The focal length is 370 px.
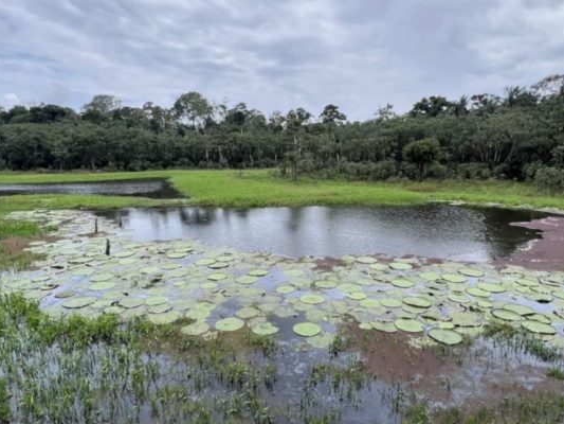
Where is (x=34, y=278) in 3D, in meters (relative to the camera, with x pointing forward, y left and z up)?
(9.48, 6.34, -1.69)

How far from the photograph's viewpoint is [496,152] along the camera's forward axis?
113ft

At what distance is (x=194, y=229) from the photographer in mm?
15950

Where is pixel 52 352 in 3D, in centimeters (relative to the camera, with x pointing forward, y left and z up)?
(611, 379, -231)

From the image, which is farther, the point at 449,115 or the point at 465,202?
the point at 449,115

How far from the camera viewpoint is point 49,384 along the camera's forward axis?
5.25m

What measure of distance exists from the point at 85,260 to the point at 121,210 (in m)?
10.5

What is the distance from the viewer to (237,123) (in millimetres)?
77683

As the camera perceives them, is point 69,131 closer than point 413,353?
No

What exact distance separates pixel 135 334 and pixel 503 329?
667 centimetres

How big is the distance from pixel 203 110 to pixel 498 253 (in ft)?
244

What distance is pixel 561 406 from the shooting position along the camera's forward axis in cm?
482

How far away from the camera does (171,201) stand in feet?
76.2

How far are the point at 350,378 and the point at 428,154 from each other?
99.9 ft

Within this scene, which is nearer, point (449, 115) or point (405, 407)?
point (405, 407)

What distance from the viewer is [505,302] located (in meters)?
8.07

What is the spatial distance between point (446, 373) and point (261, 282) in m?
4.85

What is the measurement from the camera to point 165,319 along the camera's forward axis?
7.21m

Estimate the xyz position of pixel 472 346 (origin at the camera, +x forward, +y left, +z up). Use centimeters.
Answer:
(637, -325, -228)

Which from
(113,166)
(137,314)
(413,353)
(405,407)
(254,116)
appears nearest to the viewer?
(405,407)

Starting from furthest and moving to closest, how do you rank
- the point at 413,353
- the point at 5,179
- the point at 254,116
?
the point at 254,116
the point at 5,179
the point at 413,353

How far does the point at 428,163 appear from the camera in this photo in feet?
112

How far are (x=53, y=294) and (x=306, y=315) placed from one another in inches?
231
